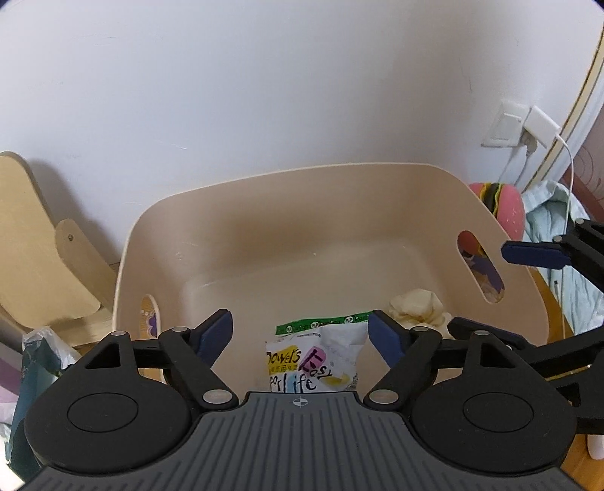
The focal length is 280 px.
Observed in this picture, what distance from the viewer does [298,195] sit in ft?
0.785

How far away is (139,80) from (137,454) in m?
0.218

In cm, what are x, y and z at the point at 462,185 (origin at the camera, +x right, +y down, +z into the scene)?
(15.2, -6.0, 23.5)

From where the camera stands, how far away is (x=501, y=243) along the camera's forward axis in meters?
0.206

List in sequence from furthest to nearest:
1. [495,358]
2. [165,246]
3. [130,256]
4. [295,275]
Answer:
[295,275]
[165,246]
[130,256]
[495,358]

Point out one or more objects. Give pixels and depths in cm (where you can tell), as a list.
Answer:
- snack bag [315,359]
- beige bin [377,196]: 26.6 cm

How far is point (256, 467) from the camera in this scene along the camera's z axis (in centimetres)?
4.0

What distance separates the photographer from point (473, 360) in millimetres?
70

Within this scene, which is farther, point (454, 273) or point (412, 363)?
point (454, 273)

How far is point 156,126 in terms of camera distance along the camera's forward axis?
19.0 centimetres

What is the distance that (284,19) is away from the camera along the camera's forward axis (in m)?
0.159

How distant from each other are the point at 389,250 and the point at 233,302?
18.4 centimetres

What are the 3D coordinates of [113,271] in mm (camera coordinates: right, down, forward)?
(-212, 26, 263)

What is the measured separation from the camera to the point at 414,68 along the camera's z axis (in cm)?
22.7

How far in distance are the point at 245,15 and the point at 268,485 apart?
23.6 centimetres

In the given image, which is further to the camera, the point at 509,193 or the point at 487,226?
the point at 509,193

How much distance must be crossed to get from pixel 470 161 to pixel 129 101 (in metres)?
0.469

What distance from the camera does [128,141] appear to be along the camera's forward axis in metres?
0.188
